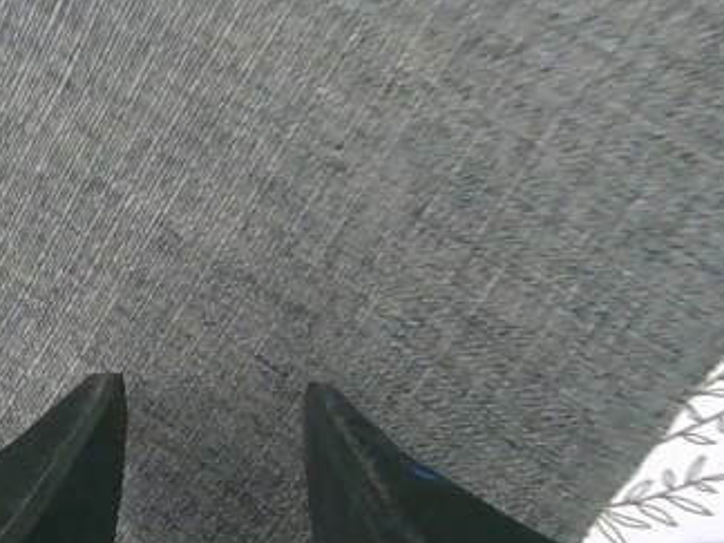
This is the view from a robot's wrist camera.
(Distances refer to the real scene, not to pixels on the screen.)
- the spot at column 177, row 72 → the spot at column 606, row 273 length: 3.1in
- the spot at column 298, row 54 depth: 5.7in
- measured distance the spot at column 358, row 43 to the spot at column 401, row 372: 2.2in
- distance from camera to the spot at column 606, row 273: 6.2in
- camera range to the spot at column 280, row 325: 6.1in
